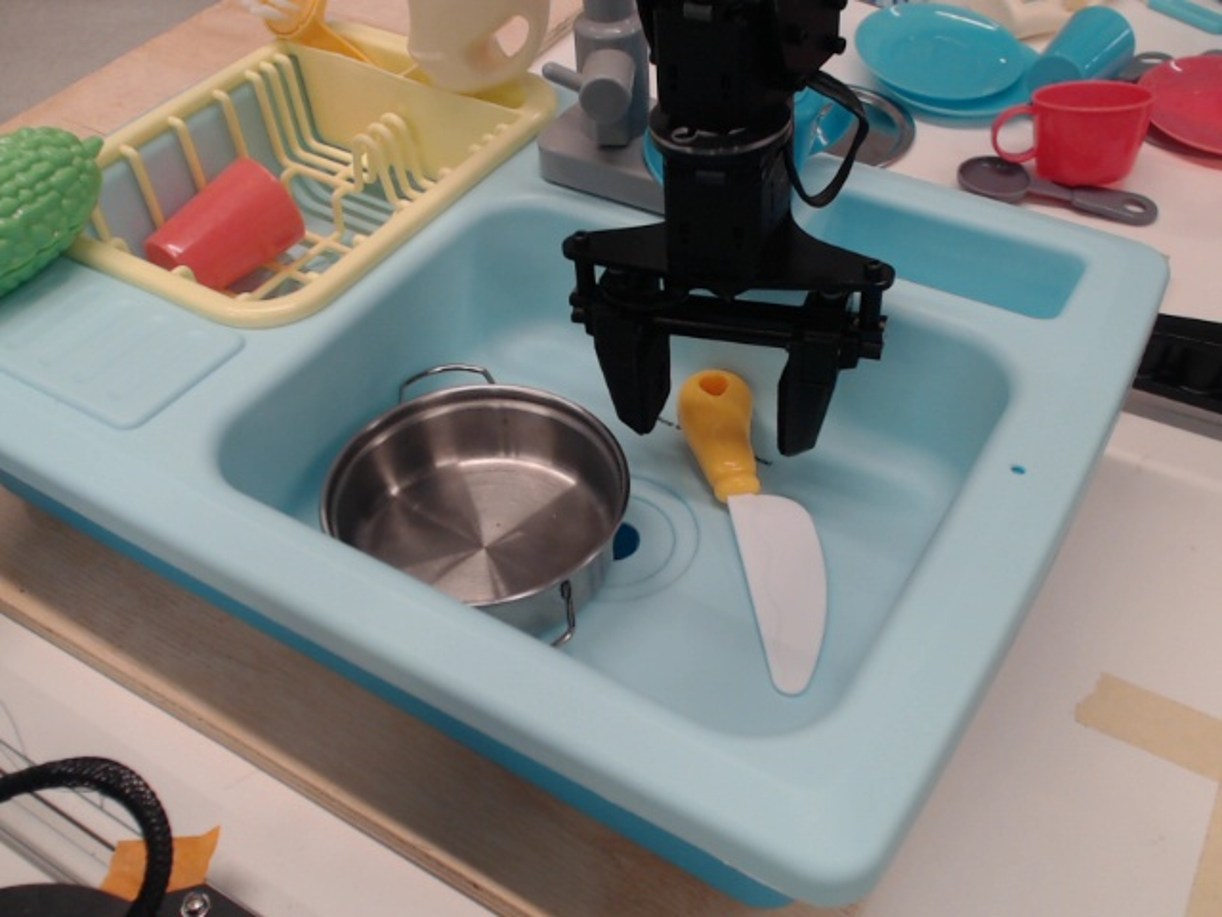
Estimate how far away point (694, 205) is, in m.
0.34
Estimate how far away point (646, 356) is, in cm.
38.6
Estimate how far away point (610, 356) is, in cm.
37.7
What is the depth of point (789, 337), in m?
0.36
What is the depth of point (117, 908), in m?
0.26
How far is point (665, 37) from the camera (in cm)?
30.8
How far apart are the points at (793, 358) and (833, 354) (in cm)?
1.2
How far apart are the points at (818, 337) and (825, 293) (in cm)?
1.7
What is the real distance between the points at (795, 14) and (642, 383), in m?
0.13
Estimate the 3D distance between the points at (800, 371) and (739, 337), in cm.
2.4
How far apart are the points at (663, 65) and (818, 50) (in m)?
0.04
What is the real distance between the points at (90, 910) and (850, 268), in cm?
26.0
